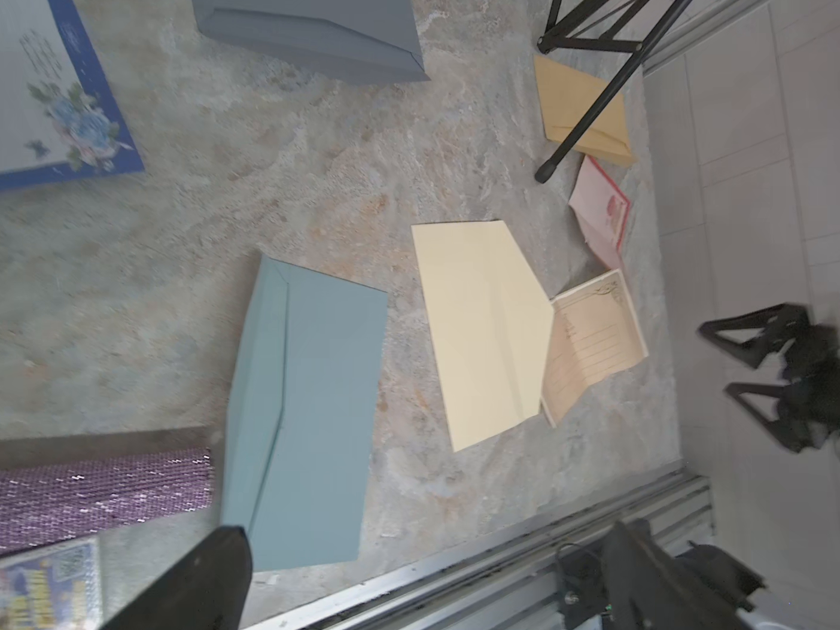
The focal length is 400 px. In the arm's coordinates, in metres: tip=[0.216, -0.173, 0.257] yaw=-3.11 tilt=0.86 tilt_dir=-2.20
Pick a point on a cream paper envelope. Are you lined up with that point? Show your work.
Cream paper envelope: at (486, 302)
Where the gripper would land, going straight down: (233, 439)
Gap right in the image: about 0.249 m
Gap up in the image: about 0.120 m
Image right, in the arm's axes = (cos(yaw), sin(yaw)) = (cos(-3.11), sin(-3.11)) = (-1.000, -0.032)
Image up, in the arm's axes = (-sin(yaw), cos(yaw)) = (0.032, -1.000)
Move = gap right * image right + gap up * image up = 0.249 * (-1.000, -0.032) + 0.120 * (0.032, -1.000) = (-0.245, -0.128) m
New position = tip + move = (0.216, -0.173) + (-0.245, -0.128) = (-0.029, -0.301) m
Length of the move = sqrt((-0.245)^2 + (-0.128)^2) = 0.276 m
Lined up (within 0.02 m)? 0.276 >= 0.02, so no
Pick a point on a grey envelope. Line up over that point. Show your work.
Grey envelope: at (307, 0)
Where the gripper would land, going straight down: (233, 439)
Gap right in the image: about 0.033 m
Gap up in the image: about 0.356 m
Image right, in the arm's axes = (cos(yaw), sin(yaw)) = (cos(-3.11), sin(-3.11)) = (-1.000, -0.032)
Image up, in the arm's axes = (-sin(yaw), cos(yaw)) = (0.032, -1.000)
Move = gap right * image right + gap up * image up = 0.033 * (-1.000, -0.032) + 0.356 * (0.032, -1.000) = (-0.022, -0.357) m
New position = tip + move = (0.216, -0.173) + (-0.022, -0.357) = (0.194, -0.530) m
Length of the move = sqrt((-0.022)^2 + (-0.357)^2) = 0.358 m
Lined up before moving (within 0.02 m)? 0.358 >= 0.02, so no
